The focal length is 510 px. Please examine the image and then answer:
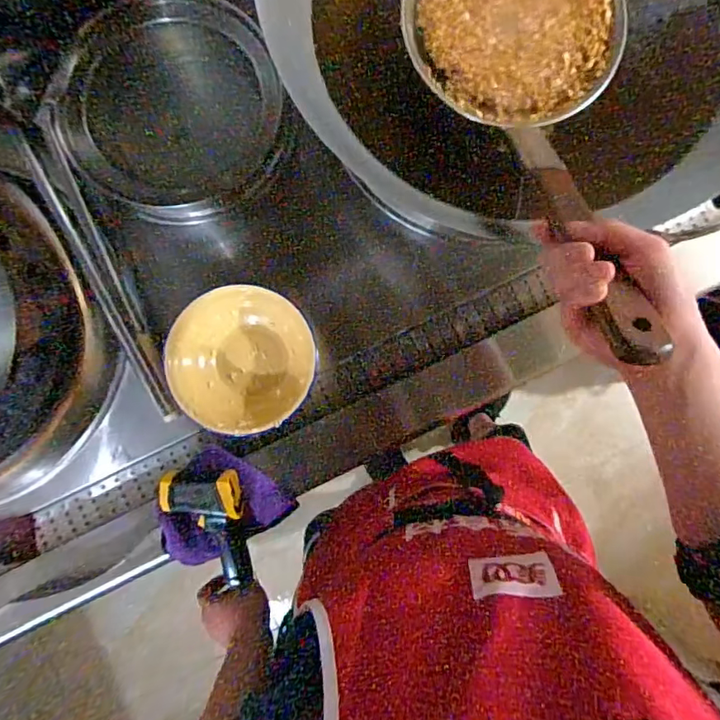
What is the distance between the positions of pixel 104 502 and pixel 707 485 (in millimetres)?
702

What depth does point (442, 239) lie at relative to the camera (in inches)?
27.67

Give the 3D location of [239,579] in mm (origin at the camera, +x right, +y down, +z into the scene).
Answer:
(-148, 272, 660)

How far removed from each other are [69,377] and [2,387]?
78 mm

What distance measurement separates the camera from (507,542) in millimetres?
416

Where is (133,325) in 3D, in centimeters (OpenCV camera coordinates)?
(-30.1, -4.7, 70.0)

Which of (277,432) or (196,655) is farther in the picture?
(196,655)

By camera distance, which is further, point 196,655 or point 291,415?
point 196,655

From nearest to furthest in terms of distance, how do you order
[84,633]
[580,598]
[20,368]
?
[580,598] < [20,368] < [84,633]

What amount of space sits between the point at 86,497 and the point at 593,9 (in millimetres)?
874

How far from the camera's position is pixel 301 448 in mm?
688

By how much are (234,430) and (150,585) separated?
0.933 ft

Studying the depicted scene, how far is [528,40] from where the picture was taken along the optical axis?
546mm

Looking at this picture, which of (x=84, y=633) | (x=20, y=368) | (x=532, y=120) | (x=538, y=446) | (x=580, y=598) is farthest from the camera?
(x=538, y=446)

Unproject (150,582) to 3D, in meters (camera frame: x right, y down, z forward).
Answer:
(-0.298, 0.317, 0.767)

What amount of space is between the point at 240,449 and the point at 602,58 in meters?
0.632

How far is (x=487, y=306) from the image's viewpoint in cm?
71.8

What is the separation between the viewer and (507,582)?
1.173ft

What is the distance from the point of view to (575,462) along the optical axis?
1397 mm

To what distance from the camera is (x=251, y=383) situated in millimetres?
725

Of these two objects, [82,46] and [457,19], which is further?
[82,46]

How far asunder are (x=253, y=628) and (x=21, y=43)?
2.569 feet

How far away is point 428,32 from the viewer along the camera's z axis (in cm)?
55.0
